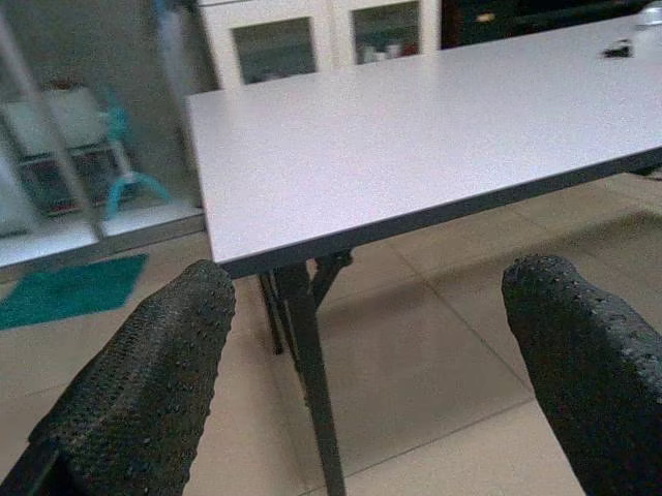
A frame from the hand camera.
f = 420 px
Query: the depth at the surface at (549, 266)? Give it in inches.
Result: 3.5
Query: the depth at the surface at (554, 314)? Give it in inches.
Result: 3.2
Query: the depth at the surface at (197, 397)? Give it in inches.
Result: 3.2
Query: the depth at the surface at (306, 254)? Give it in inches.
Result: 13.6
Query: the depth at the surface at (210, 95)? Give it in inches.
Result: 28.2
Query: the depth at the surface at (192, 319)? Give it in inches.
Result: 3.1
